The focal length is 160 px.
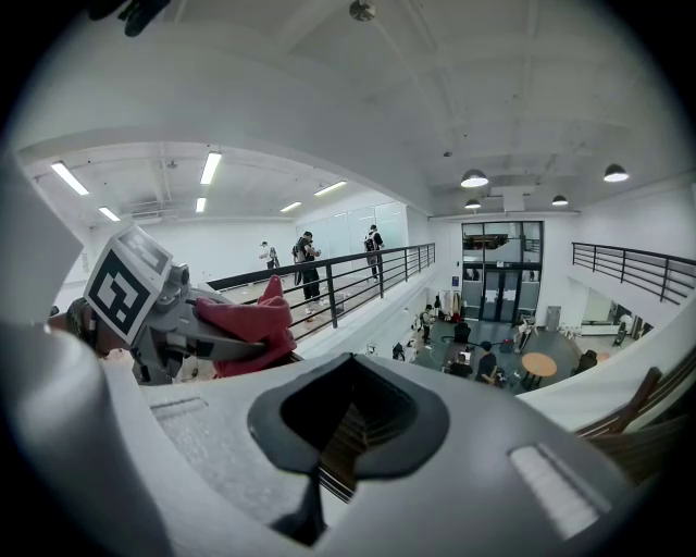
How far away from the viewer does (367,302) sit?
2794 millimetres

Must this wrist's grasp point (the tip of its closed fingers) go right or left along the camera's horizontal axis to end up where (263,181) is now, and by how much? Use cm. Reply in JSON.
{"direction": "left", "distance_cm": 294.7}

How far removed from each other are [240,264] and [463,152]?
832.1 cm

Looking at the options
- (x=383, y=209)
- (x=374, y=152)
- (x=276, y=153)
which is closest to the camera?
(x=276, y=153)

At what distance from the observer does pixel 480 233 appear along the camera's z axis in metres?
5.767

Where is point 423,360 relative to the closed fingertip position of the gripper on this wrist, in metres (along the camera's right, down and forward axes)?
(2.201, 2.696, 4.532)

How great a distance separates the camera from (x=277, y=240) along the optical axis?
22.662ft

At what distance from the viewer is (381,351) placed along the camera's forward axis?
116.60 inches

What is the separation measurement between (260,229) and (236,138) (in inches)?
241.94

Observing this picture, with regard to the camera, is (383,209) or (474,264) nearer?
(383,209)

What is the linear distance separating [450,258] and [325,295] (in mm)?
6432

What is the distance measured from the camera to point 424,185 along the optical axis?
4.865 metres

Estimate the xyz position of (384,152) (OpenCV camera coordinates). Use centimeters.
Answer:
(55.7, -225.9, 262.6)

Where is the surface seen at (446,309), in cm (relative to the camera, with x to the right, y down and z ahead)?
(406.8, 156.7, 663.2)

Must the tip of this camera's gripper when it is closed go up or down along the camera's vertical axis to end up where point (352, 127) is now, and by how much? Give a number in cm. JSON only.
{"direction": "up", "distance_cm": 215.9}

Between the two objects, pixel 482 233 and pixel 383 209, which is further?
pixel 482 233

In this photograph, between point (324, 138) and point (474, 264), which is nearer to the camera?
point (324, 138)

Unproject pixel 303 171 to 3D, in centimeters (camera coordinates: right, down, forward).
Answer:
(-151.6, -309.0, 434.9)

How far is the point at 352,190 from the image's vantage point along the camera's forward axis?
5.231 metres

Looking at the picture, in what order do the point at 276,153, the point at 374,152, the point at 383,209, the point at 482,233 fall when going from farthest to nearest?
the point at 482,233 > the point at 383,209 > the point at 374,152 > the point at 276,153

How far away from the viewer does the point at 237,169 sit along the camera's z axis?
343.9 centimetres

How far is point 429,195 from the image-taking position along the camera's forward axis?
17.654 ft

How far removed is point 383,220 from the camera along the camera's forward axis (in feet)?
15.722

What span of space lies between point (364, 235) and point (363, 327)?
12.208ft

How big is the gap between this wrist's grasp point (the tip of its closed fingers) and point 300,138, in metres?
1.946

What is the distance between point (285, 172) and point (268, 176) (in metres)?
0.659

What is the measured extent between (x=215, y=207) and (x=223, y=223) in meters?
0.706
